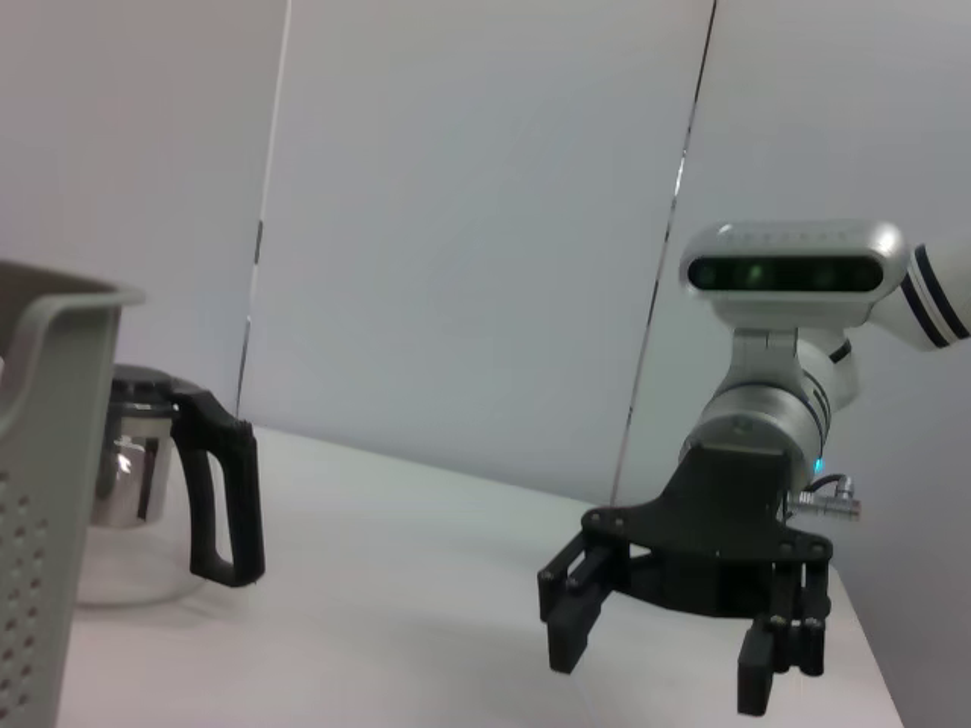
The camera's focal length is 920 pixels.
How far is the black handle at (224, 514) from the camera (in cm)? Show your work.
Actual size ≈ 11.0 cm
Endpoints: (207, 391), (234, 586)
Size in pixels = √((234 − 207)² + (586 − 391)²) = 197 px
Distance from the camera = focal length × actual size ÷ size in pixels = 920 × 11.0 ÷ 197 = 51.4 cm
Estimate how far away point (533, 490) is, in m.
0.911
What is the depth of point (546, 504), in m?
0.841
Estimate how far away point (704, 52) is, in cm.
81.6
